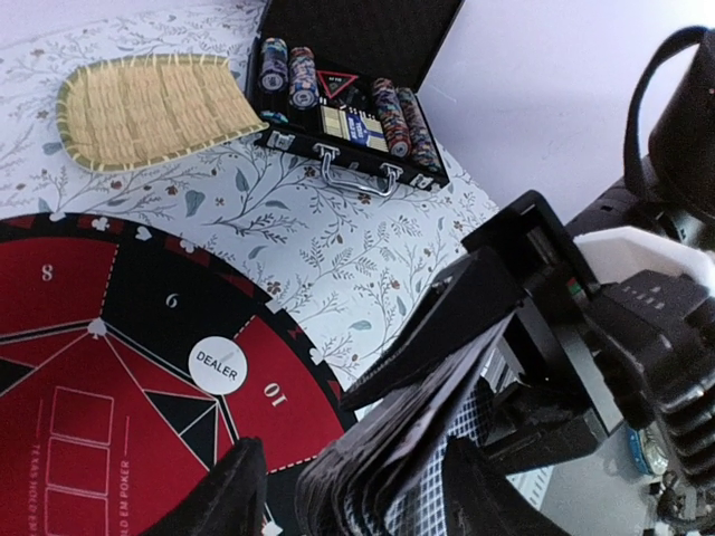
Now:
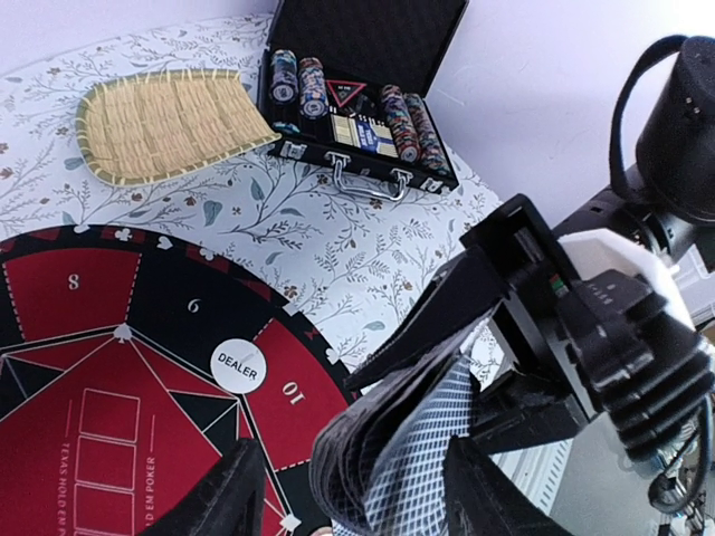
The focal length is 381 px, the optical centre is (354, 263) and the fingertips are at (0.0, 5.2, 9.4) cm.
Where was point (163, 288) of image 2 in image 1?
[140, 281]
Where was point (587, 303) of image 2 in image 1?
[632, 309]
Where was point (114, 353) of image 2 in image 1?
[88, 349]
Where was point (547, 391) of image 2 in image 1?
[563, 405]
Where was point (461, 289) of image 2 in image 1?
[471, 296]
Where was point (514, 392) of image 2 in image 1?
[523, 406]
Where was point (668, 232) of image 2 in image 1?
[681, 232]
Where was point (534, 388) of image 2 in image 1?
[546, 401]
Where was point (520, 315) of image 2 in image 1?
[534, 323]
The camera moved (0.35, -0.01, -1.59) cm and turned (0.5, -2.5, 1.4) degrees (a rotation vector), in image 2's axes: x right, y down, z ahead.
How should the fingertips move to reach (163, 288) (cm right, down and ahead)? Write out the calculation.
Match in image 1: (140, 281)
Lens distortion: too large to triangulate
Depth ~ 30.1 cm
Right of the camera ~ -16.5 cm
Down from the camera ~ 2.2 cm
Offset = (right, down, depth) - fingertips = (-16.5, 2.2, 30.1) - (0.0, 5.2, 9.4) = (-16.5, -3.0, 20.7) cm
Is that point where the fingertips would close? no
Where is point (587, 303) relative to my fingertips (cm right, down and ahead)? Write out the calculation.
Match in image 1: (632, 309)
Lens distortion: too large to triangulate
Depth ~ 7.9 cm
Right of the camera ~ 5.5 cm
Down from the camera ~ 0.9 cm
Offset = (right, down, depth) - fingertips = (5.5, 0.9, 7.9) - (0.0, 5.2, 9.4) = (5.5, -4.3, -1.5) cm
Is that point where the fingertips would close? no
